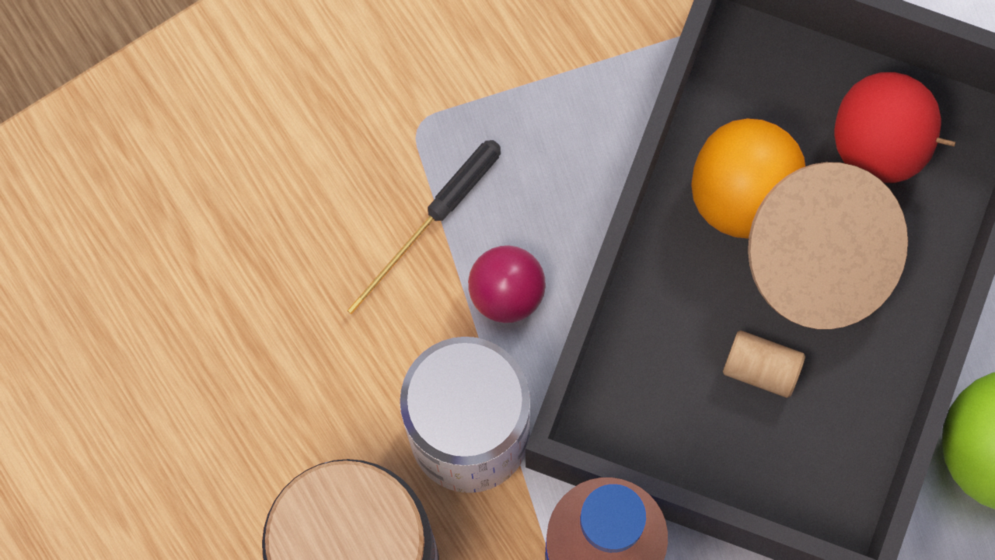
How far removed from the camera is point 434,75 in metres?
1.47

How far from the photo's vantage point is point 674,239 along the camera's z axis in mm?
1449

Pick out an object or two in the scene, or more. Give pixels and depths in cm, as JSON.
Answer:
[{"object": "coaster", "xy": [828, 245], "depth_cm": 140.0}, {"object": "can", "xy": [466, 414], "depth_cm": 131.0}]

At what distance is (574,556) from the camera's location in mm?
1252

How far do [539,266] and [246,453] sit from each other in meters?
0.19

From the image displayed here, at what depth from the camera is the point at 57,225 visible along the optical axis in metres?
1.46

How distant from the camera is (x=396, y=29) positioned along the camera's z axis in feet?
4.85

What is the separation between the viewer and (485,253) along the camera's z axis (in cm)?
142.1

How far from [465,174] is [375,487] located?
0.795 ft

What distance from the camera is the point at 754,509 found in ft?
4.65

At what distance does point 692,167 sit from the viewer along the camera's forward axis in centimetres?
145.7

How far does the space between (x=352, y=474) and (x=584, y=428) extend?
0.20 meters

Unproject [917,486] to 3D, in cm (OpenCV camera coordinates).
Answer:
(21.8, 10.7, 134.7)

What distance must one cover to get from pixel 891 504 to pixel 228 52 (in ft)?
1.48

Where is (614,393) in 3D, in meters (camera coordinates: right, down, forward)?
(0.065, 0.062, 1.432)
